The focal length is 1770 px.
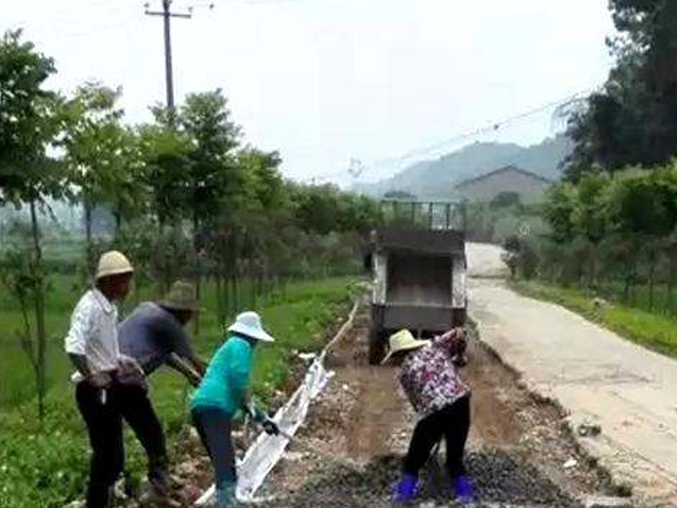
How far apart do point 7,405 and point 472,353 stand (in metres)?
12.9

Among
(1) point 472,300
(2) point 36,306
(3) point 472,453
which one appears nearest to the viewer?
(3) point 472,453

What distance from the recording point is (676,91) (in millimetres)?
64045

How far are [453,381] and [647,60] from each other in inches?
2287

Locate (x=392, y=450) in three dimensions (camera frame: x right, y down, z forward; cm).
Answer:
(51, 186, 1673)

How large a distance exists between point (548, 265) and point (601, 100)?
9.34m

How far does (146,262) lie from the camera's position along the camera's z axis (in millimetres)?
27432

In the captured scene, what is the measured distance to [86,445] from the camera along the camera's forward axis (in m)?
13.9

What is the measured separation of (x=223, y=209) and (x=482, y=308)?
1545 centimetres

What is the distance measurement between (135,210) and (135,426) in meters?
13.4

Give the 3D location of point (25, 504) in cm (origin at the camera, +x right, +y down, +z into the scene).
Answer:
(-185, 148, 1060)

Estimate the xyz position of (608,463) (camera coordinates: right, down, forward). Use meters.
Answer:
(2.31, 1.80, 15.08)

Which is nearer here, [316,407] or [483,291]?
[316,407]

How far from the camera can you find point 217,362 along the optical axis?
455 inches

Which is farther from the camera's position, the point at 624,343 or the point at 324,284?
the point at 324,284

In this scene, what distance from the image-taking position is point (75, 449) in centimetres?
1342

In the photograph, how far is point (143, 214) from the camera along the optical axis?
90.5 ft

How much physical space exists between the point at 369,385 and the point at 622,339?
35.3 feet

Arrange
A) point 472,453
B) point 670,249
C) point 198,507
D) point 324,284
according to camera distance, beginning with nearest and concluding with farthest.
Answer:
point 198,507 < point 472,453 < point 670,249 < point 324,284

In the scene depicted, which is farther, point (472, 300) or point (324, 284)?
point (324, 284)

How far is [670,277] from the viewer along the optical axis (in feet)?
149

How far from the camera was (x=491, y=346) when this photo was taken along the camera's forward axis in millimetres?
32065

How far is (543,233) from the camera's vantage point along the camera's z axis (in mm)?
74619
